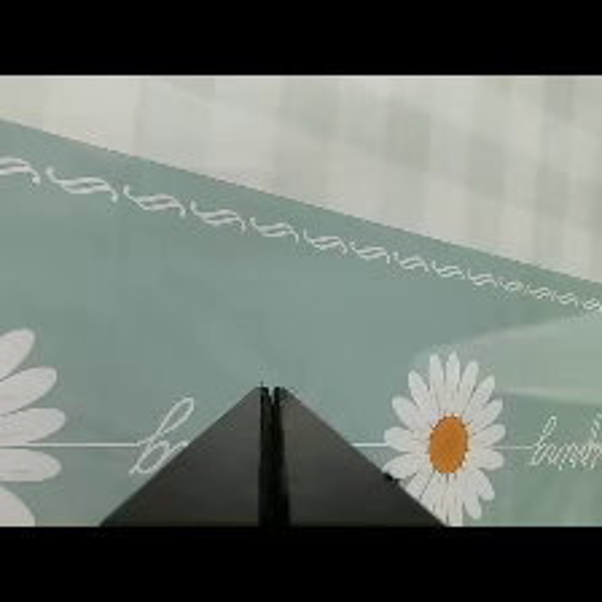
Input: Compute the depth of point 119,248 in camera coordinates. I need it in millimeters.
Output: 298
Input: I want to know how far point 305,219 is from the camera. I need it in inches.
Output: 14
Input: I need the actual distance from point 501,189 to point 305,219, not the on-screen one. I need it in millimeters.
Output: 177
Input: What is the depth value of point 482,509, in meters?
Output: 0.45
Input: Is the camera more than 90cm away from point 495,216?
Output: Nope
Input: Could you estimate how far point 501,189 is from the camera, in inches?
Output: 18
